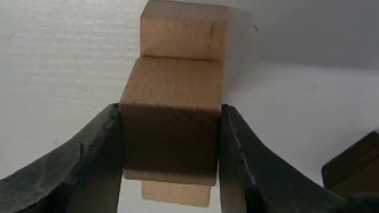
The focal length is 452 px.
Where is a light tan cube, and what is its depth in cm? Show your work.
Location: (171, 114)
Endpoints: (165, 182), (174, 60)
Apparent size = √((174 - 165)² + (182 - 60)²) = 122 px
Real size ≈ 4.0 cm
Distance = focal length × real size / apparent size = 452 × 4.0 / 122 = 14.8 cm
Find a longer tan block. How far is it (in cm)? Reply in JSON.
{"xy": [182, 31], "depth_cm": 15.2}
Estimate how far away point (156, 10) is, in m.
0.156
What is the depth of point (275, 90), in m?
0.178
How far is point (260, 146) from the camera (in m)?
0.107
